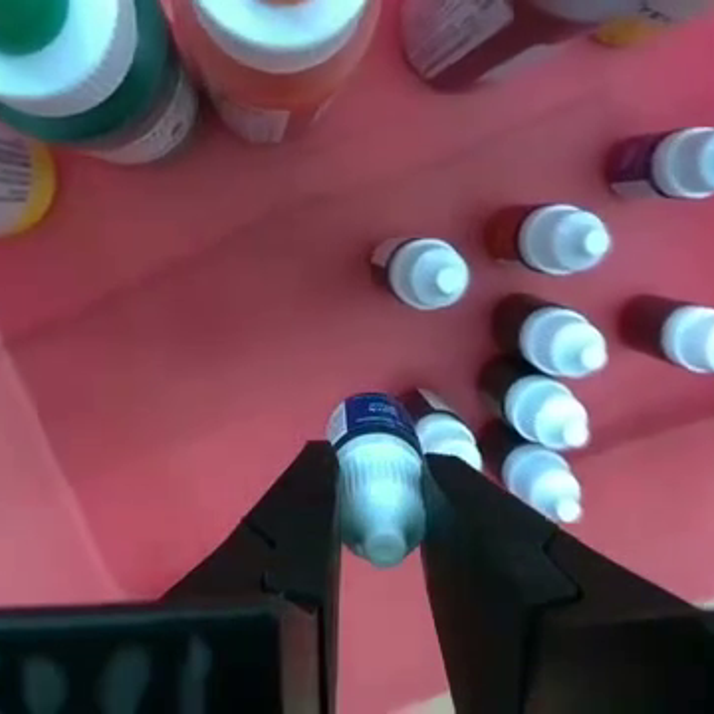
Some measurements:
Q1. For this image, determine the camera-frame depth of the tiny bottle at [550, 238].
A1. I'd say 159 mm.

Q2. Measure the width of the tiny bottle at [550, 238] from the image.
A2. 17 mm

